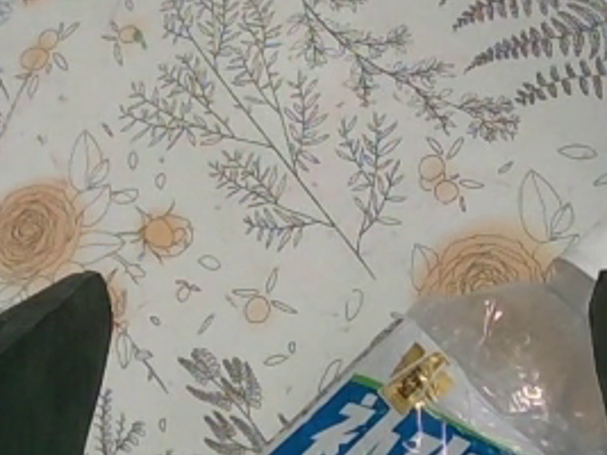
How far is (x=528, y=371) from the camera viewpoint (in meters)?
0.22

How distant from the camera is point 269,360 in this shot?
300 millimetres

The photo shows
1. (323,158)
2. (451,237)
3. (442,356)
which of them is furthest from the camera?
(323,158)

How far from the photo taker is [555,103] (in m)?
0.30

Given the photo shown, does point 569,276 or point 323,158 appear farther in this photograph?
point 323,158

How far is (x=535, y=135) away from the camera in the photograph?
0.30 metres

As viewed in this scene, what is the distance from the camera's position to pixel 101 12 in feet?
1.22

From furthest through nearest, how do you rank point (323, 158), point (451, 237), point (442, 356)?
point (323, 158), point (451, 237), point (442, 356)

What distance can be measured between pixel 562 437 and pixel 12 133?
0.25 m

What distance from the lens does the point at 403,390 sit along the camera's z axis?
0.22m

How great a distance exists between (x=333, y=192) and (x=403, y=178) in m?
0.03

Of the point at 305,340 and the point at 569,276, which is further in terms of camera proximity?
the point at 305,340

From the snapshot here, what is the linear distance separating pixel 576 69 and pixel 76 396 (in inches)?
8.91

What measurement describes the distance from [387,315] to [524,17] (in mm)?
120

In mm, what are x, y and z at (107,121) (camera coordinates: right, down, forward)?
(-76, -41, 352)

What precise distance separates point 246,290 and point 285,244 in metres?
0.02

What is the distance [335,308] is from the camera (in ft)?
0.98

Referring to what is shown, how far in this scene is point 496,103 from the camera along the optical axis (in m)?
0.31

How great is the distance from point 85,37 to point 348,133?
12.4 cm

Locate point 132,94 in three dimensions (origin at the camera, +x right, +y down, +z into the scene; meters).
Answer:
(-0.066, -0.052, 0.353)

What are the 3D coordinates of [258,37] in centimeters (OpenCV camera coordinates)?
(-1.7, -7.4, 34.6)

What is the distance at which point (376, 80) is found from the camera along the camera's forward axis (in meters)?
0.33
